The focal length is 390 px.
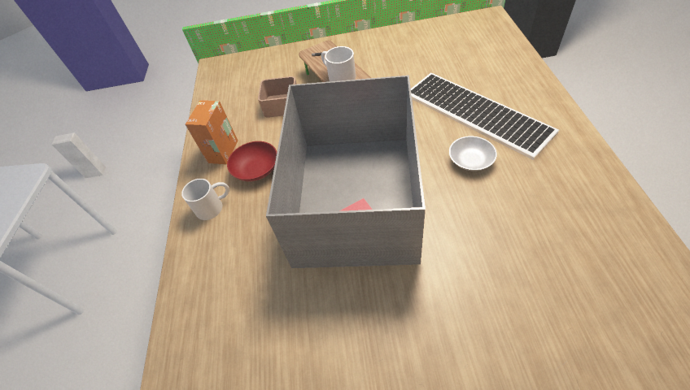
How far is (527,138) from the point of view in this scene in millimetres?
1059

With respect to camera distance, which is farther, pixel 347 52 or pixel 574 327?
pixel 347 52

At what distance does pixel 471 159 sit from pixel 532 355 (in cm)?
50.4

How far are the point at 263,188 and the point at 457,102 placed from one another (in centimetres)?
62.9

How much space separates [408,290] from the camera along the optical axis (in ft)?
2.799

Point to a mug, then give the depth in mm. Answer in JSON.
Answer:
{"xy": [208, 202], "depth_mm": 994}

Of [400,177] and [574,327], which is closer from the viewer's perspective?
[574,327]

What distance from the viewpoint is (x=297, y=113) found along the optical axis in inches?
41.17

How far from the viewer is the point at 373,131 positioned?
1.100 meters

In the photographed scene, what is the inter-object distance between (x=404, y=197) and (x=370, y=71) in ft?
1.805

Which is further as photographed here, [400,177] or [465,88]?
[465,88]

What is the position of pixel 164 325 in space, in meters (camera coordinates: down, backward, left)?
(0.291, -0.869, 0.401)

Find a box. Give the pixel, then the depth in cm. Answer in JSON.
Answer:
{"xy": [211, 132], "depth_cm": 105.9}

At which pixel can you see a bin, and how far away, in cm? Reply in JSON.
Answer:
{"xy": [272, 92], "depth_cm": 130.7}

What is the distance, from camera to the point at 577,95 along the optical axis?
201.8 cm

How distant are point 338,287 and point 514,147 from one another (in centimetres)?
60.1

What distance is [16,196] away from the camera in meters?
1.385

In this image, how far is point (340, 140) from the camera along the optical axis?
1.134 meters

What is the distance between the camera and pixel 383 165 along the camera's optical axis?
107.5cm

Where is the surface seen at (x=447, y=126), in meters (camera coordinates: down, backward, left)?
(-0.201, -1.141, -0.299)
